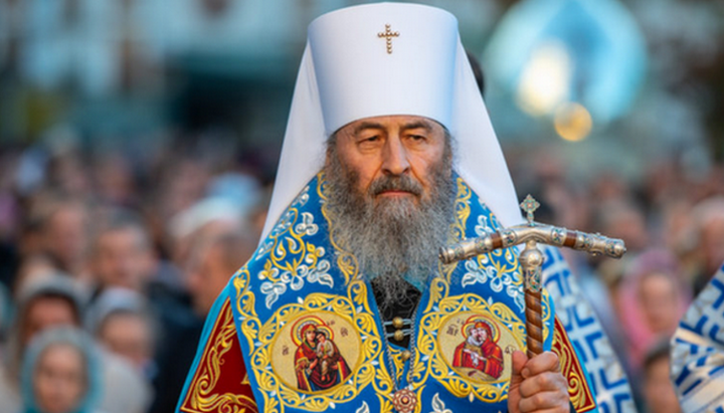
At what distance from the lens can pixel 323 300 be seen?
835 cm

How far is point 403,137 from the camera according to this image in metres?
8.44

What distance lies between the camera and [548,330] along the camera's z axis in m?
8.06

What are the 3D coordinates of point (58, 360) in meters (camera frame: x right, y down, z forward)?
(-1.34, 0.68, 11.89)

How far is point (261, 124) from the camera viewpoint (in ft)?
239

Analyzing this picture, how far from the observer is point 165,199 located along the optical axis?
26.8m

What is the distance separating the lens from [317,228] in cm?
856

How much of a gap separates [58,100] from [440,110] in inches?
2444

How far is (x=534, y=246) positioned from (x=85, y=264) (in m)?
10.1

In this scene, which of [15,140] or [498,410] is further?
[15,140]

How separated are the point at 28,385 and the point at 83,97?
62382 mm

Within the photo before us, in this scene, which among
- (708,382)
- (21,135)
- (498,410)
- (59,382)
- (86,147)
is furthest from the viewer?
(21,135)

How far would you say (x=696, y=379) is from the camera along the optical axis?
9.45 metres

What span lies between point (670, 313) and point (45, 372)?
4.68 m

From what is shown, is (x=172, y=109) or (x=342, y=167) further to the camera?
(x=172, y=109)

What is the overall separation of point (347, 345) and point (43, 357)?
3933 mm

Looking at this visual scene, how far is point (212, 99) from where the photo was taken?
231ft

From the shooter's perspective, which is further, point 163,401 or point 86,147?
point 86,147

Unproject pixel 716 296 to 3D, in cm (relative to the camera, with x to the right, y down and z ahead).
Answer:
(125, 32, 949)

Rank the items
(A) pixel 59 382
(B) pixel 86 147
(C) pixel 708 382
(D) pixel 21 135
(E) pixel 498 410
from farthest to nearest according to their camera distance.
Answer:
(D) pixel 21 135, (B) pixel 86 147, (A) pixel 59 382, (C) pixel 708 382, (E) pixel 498 410

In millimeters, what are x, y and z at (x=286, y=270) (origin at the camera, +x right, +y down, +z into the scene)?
(-237, 201, 8439)

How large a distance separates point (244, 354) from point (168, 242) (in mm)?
12006

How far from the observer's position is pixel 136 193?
3104 centimetres
